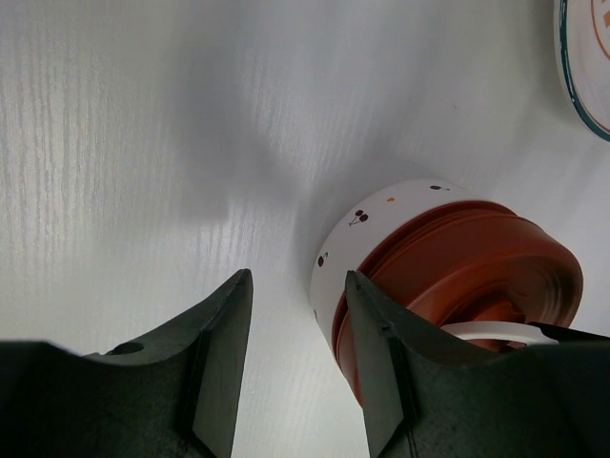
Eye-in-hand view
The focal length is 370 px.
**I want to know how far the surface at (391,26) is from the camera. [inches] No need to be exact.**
6 in.

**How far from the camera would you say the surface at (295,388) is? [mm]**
241 mm.

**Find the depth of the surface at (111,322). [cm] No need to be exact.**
18 cm.

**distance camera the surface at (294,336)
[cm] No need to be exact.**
22 cm.

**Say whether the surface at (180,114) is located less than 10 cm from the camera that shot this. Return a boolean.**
False

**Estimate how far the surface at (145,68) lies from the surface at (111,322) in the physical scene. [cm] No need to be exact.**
12 cm.

